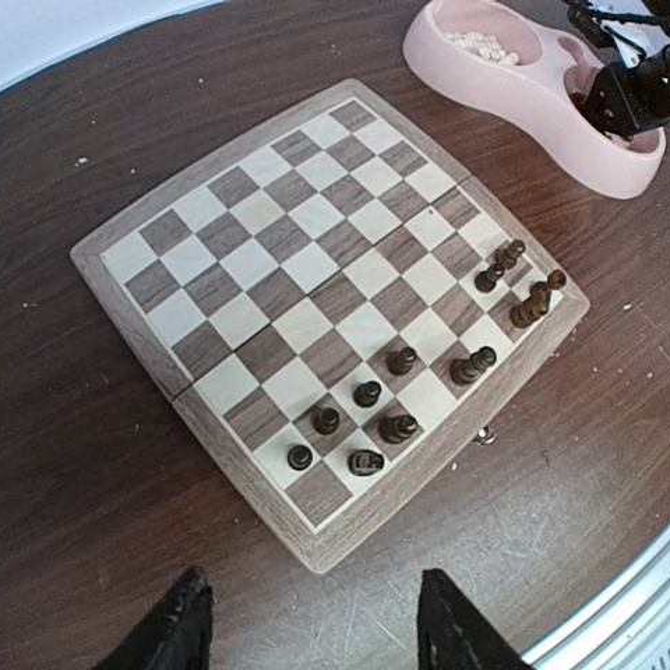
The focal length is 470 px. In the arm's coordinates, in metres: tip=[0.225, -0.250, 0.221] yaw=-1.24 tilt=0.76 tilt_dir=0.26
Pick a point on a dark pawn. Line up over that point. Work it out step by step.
Dark pawn: pixel (468, 370)
Going straight down, the gripper lands at: (295, 535)
Error right in the picture ~ 0.107 m
Error up in the picture ~ 0.100 m
Picture right, in the arm's axes = (cos(yaw), sin(yaw)) = (cos(-1.24), sin(-1.24)) = (0.325, -0.946)
Picture up, in the arm's axes = (-sin(yaw), cos(yaw)) = (0.946, 0.325)
Move = error right * picture right + error up * picture up = 0.107 * (0.325, -0.946) + 0.100 * (0.946, 0.325) = (0.129, -0.069) m
Target = tip + move = (0.225, -0.250) + (0.129, -0.069) = (0.354, -0.319) m
Length of the move = sqrt(0.129**2 + (-0.069)**2) = 0.146 m
Lined up before the move (within 0.02 m)? 0.146 >= 0.02, so no
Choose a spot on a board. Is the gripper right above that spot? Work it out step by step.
Board: pixel (324, 244)
Going straight down, the gripper lands at: (295, 535)
Error right in the picture ~ 0.018 m
Error up in the picture ~ 0.194 m
Picture right, in the arm's axes = (cos(yaw), sin(yaw)) = (cos(-1.24), sin(-1.24)) = (0.325, -0.946)
Picture up, in the arm's axes = (-sin(yaw), cos(yaw)) = (0.946, 0.325)
Move = error right * picture right + error up * picture up = 0.018 * (0.325, -0.946) + 0.194 * (0.946, 0.325) = (0.189, 0.046) m
Target = tip + move = (0.225, -0.250) + (0.189, 0.046) = (0.414, -0.204) m
Length of the move = sqrt(0.189**2 + 0.046**2) = 0.195 m
Lined up (within 0.02 m)? 0.195 >= 0.02, so no
